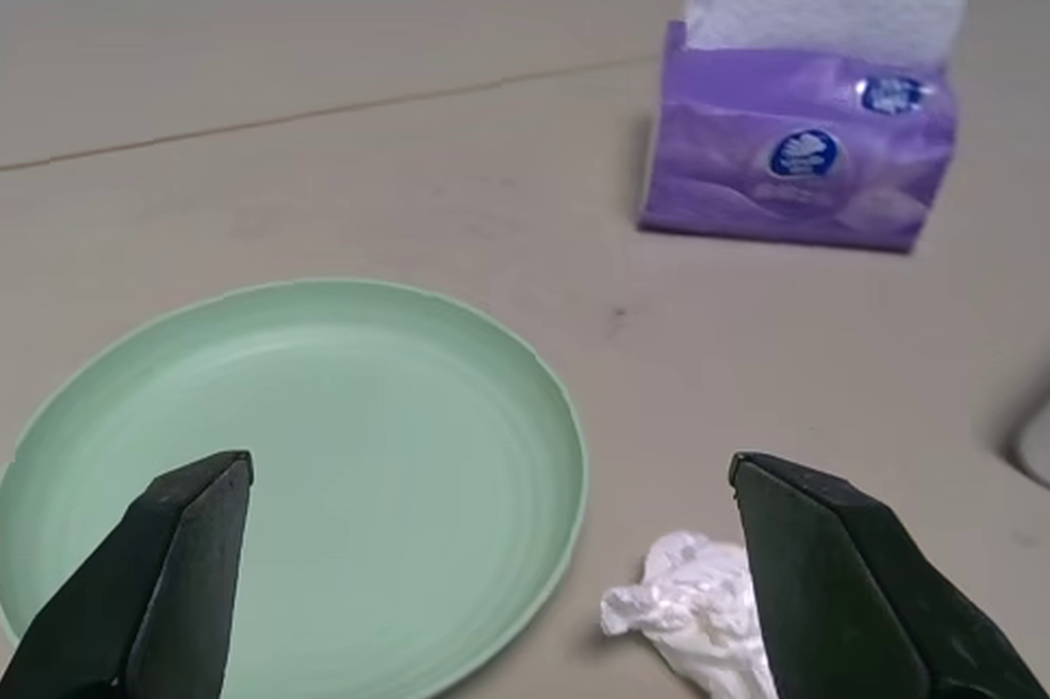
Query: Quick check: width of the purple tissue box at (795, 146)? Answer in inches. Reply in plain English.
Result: In reality, the purple tissue box at (795, 146) is 3.0 in wide.
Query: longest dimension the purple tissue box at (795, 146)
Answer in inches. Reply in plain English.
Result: The longest measurement of the purple tissue box at (795, 146) is around 4.5 in.
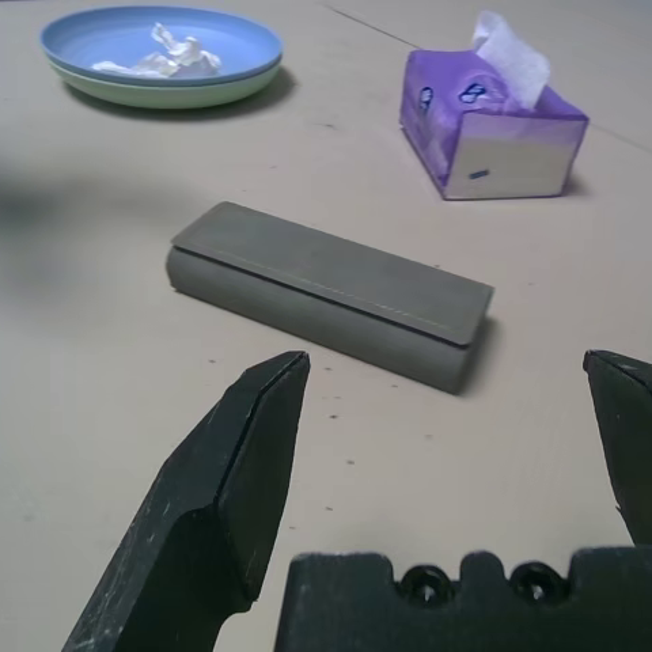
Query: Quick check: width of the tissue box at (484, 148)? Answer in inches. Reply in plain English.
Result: In reality, the tissue box at (484, 148) is 3.4 in wide.
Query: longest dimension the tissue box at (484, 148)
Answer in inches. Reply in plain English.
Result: The longest measurement of the tissue box at (484, 148) is around 5.5 in.
